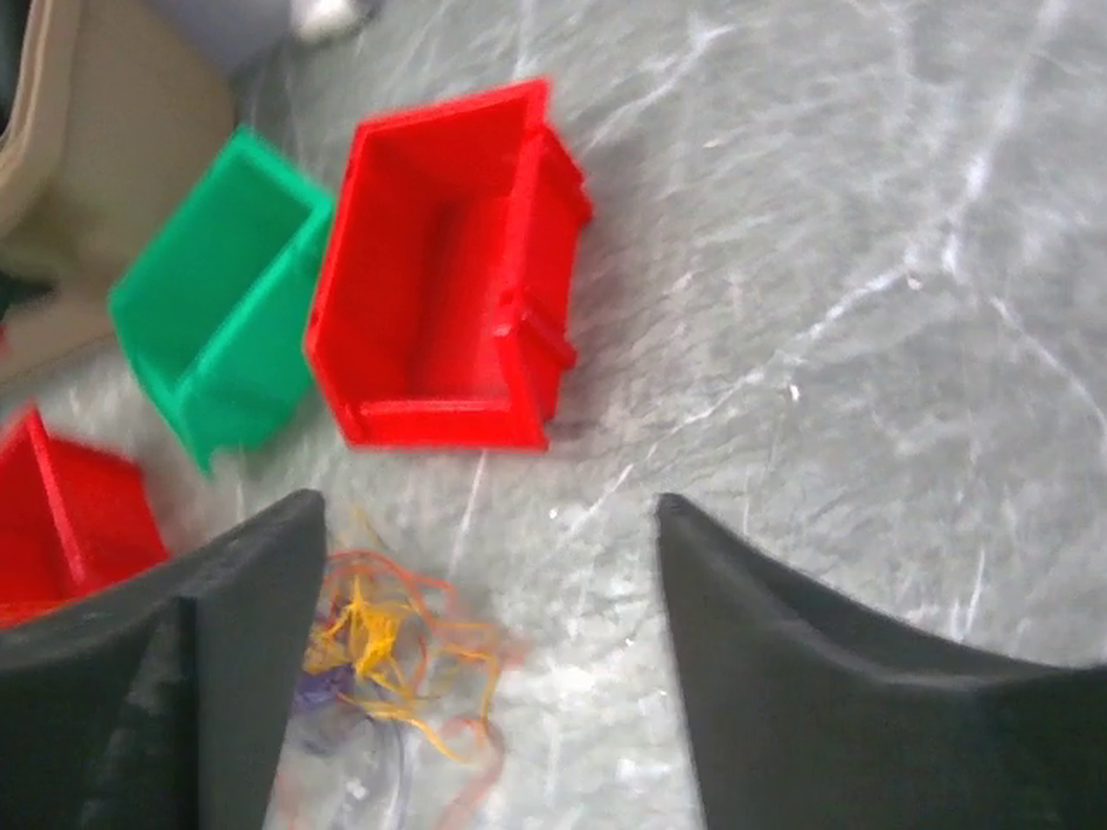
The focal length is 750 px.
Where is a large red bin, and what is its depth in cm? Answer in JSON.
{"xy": [443, 355], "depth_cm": 44.1}
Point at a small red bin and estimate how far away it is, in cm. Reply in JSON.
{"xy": [40, 545], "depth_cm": 54.0}
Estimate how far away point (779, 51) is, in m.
0.410
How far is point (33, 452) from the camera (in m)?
0.489
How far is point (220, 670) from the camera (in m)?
0.095
